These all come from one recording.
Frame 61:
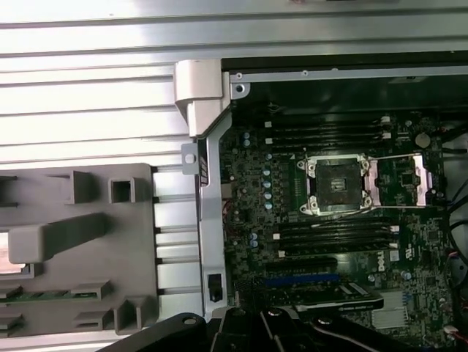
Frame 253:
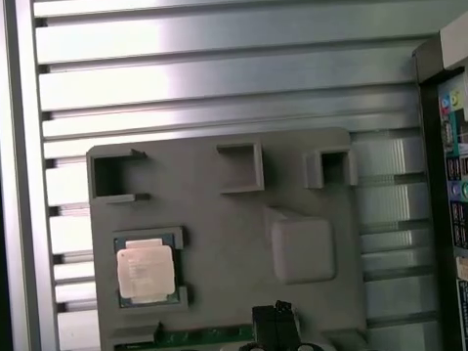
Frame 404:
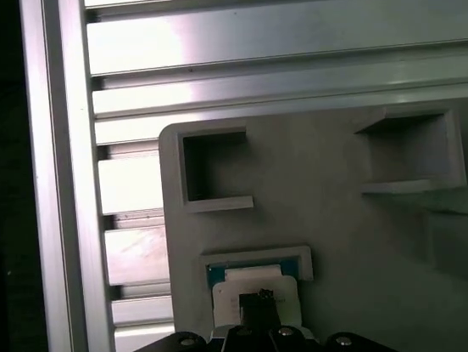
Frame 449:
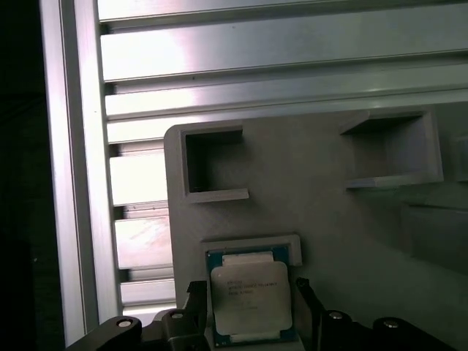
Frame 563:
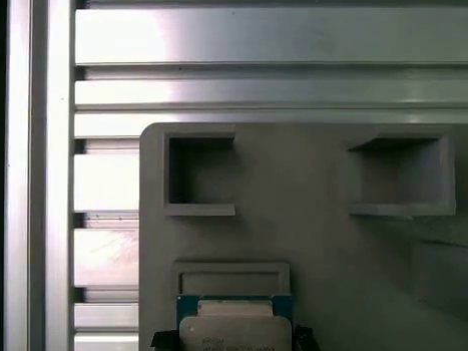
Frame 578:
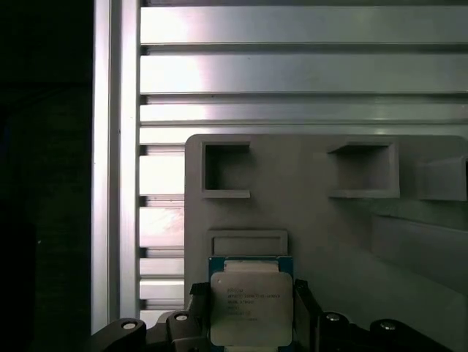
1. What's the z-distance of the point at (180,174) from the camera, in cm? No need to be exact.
23 centimetres
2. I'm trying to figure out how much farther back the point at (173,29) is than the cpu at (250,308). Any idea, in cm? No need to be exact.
8 centimetres
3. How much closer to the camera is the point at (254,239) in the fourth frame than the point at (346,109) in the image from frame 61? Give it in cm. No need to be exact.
19 centimetres
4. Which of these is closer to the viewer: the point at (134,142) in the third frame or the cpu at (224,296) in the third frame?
the cpu at (224,296) in the third frame
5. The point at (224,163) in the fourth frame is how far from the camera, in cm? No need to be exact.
18 centimetres
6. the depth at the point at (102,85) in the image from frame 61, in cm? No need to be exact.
38 centimetres
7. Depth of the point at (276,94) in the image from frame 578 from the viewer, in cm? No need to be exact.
23 centimetres
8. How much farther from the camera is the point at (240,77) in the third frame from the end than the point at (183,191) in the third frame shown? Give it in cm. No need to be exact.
4 centimetres
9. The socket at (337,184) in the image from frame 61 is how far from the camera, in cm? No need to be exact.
36 centimetres
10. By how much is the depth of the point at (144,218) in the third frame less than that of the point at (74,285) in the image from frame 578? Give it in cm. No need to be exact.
85 centimetres
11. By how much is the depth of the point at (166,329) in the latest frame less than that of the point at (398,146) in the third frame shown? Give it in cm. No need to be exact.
8 centimetres
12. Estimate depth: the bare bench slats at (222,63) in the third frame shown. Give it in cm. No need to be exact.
19 centimetres
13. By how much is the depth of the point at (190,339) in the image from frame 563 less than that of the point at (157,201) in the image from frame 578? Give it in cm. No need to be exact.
8 centimetres
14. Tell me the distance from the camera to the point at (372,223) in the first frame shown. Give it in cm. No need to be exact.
37 centimetres
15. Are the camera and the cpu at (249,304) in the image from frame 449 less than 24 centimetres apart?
yes
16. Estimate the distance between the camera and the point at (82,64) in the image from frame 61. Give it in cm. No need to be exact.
38 centimetres
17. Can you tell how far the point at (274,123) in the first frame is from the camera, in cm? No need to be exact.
36 centimetres
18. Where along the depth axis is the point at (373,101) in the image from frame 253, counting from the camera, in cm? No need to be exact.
33 centimetres
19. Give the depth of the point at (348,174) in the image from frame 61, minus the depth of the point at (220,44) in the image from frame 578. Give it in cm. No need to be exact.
14 centimetres
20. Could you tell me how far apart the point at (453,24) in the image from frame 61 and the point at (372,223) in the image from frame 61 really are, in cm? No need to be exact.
30 centimetres
